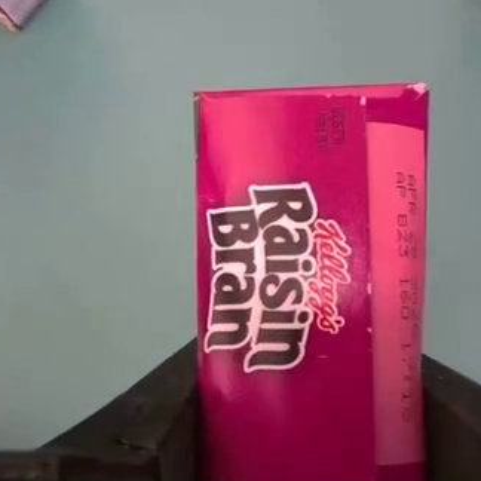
The distance separating the pink Raisin Bran box at pixel (309, 287) from the fingertips is 3.8 cm.
